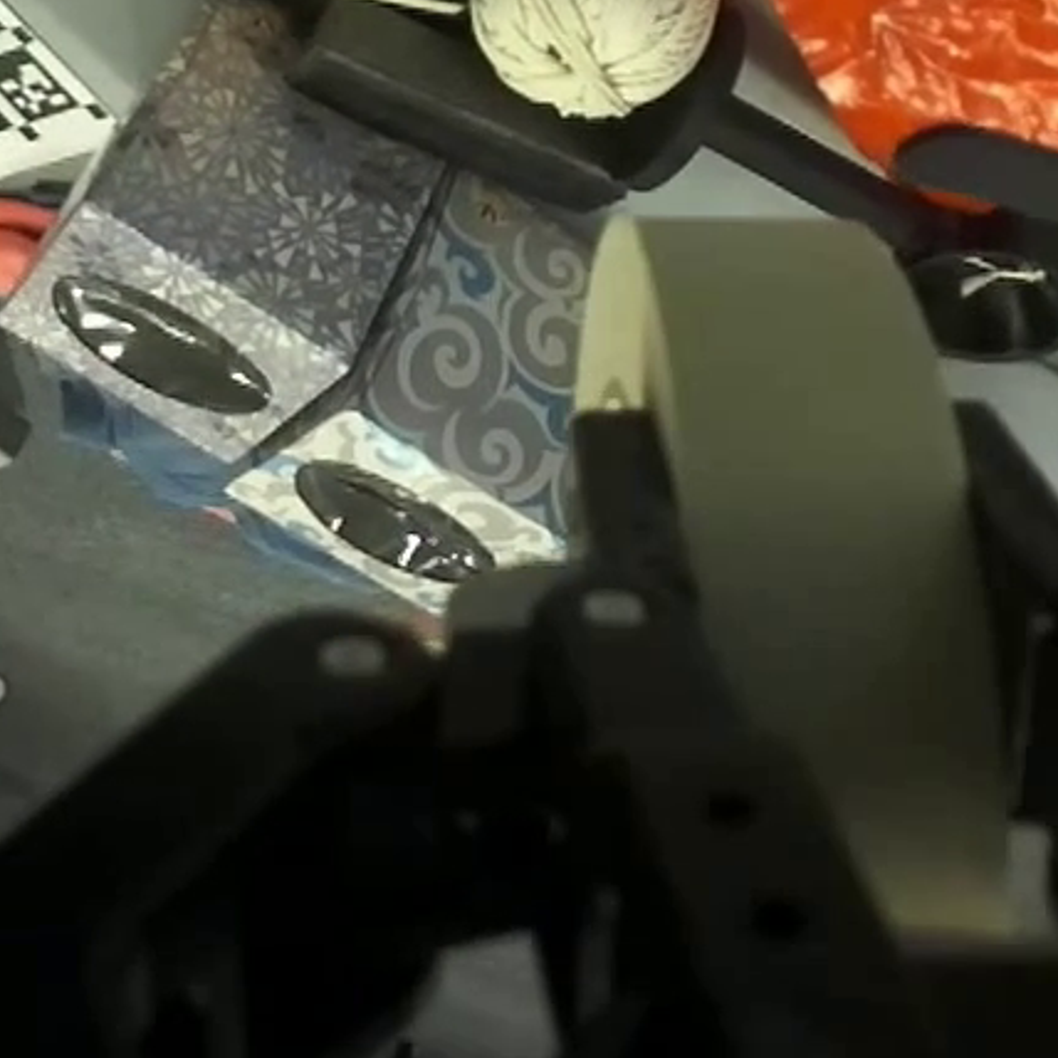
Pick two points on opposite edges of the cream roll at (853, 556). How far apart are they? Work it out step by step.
True size ≈ 6.6 cm
Endpoints: (676, 219), (1007, 846)
Size in the image = √((1007 - 676)² + (846 - 219)²) = 709 px
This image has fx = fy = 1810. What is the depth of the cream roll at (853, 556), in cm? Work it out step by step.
Depth = focal length × true size / size in the image = 1810 × 6.6 / 709 = 16.8 cm
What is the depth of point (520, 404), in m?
0.729
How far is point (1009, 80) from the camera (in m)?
0.592
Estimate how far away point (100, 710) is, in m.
3.835
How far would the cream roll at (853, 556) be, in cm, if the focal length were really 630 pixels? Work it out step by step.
Depth = focal length × true size / size in the image = 630 × 6.6 / 709 = 5.9 cm
